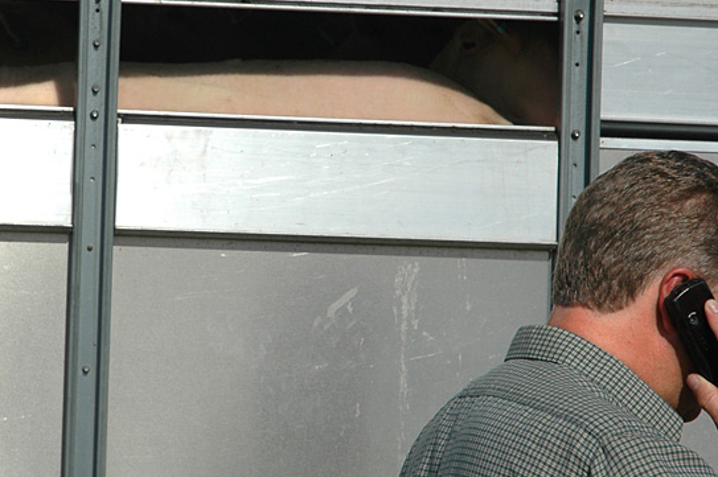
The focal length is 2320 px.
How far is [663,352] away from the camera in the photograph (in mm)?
3077

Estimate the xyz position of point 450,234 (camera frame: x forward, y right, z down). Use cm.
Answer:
(526, 21, -1)

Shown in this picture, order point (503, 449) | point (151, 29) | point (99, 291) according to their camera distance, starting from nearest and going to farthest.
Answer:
1. point (503, 449)
2. point (99, 291)
3. point (151, 29)

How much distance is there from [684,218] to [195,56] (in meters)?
3.38

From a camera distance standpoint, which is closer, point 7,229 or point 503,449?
point 503,449

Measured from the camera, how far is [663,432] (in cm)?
299

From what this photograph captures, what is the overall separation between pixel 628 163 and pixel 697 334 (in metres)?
0.33

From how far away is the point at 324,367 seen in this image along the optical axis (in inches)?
206

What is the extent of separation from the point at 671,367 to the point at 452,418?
30 cm

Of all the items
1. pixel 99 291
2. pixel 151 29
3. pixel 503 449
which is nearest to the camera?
pixel 503 449

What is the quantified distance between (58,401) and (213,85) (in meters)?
1.00

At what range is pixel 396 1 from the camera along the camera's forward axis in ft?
17.5

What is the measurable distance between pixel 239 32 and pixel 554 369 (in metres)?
3.60

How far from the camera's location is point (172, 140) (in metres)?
5.13

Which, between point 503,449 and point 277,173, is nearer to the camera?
point 503,449

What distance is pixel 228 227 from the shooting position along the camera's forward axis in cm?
514

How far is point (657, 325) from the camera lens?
3.08 m

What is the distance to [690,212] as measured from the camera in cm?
309

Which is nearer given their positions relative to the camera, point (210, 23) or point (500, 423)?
point (500, 423)

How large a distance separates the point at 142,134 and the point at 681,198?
2226mm

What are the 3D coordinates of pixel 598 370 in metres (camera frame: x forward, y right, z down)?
(3.02, 0.31, 0.17)

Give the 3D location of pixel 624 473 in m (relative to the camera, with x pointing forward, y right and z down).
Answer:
(2.75, 0.31, 0.28)

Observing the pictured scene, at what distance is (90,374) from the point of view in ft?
16.6
